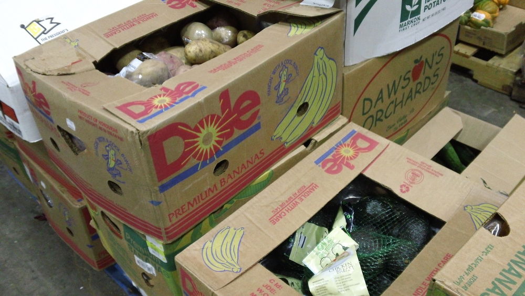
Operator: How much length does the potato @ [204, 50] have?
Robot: 0.09m
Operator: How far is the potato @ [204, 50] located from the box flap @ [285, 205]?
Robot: 0.35m
